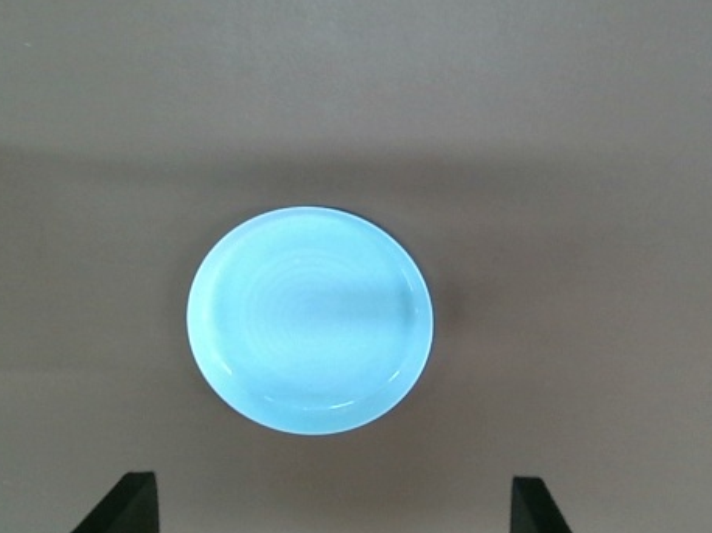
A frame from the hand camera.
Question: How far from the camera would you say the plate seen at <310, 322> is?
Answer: 18.7 inches.

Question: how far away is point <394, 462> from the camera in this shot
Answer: 20.1 inches.

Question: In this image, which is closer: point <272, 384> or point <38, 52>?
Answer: Point <38, 52>.

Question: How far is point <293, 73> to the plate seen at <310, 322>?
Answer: 7.3 inches.

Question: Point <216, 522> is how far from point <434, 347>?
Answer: 10.0 inches.

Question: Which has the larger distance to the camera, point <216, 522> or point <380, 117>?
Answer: Point <216, 522>.

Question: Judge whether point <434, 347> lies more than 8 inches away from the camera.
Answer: Yes.

